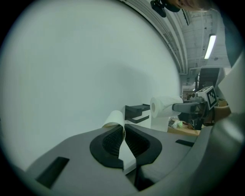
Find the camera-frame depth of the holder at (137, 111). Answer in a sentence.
The holder at (137, 111) lies at roughly 28.1 cm from the camera.

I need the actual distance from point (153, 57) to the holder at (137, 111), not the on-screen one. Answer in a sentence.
Between point (153, 57) and the holder at (137, 111), the distance is 65.6 cm.

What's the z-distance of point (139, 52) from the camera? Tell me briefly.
Point (139, 52) is at a depth of 40.5 cm.

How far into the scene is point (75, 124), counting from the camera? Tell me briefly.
The camera depth at point (75, 124) is 20.2 cm.

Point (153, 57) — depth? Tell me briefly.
Judging by eye, point (153, 57) is 54.4 cm from the camera.

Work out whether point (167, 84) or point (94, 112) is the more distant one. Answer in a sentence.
Comparing how far point (167, 84) and point (94, 112) are from the camera, the farther is point (167, 84).

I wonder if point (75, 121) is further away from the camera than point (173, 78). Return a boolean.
false

